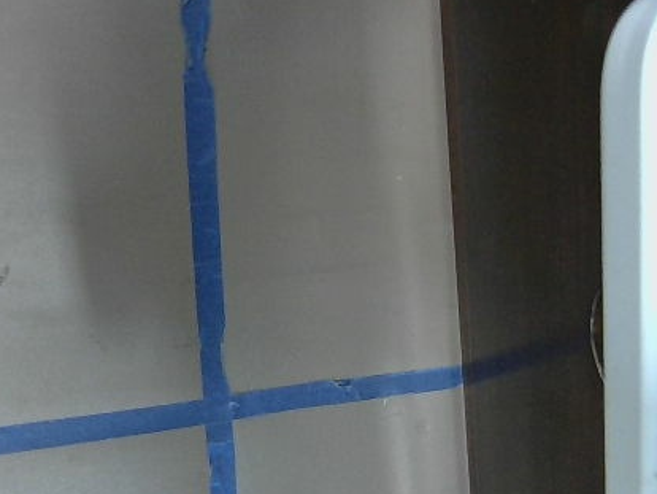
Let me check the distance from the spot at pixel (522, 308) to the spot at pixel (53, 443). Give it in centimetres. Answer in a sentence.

The Euclidean distance from the spot at pixel (522, 308) to the spot at pixel (53, 443) measures 17.8 centimetres.

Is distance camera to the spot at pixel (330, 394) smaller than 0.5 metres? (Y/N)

Y

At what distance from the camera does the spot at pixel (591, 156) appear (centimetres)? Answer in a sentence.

The camera is separated from the spot at pixel (591, 156) by 20.9 centimetres.

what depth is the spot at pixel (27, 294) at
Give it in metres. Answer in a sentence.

The z-distance from the camera to the spot at pixel (27, 294) is 0.265 metres.

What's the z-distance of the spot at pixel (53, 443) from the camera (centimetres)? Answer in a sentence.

Measured from the camera, the spot at pixel (53, 443) is 27.3 centimetres away.

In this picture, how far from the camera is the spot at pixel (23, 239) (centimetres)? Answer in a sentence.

The spot at pixel (23, 239) appears at a camera distance of 26.2 centimetres.

